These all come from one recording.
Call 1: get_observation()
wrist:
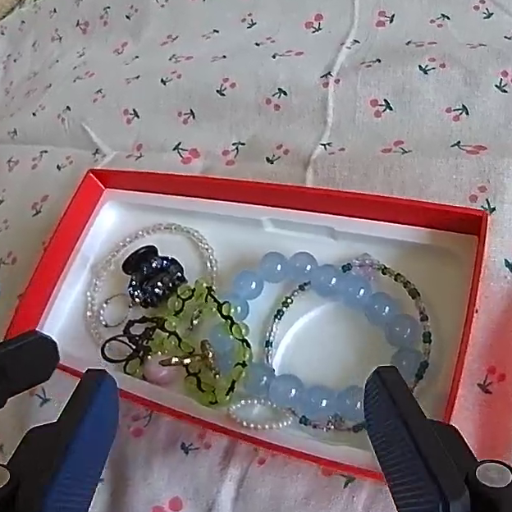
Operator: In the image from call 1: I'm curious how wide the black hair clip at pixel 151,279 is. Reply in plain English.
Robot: Probably around 2.2 centimeters.
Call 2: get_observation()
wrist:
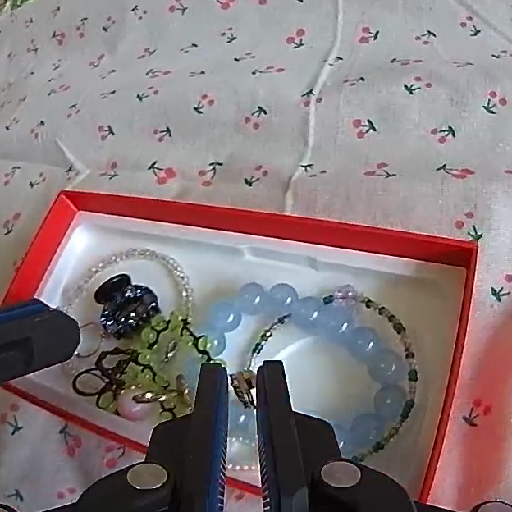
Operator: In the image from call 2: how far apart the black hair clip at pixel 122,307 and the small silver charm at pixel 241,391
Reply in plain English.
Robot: roughly 5.5 centimeters
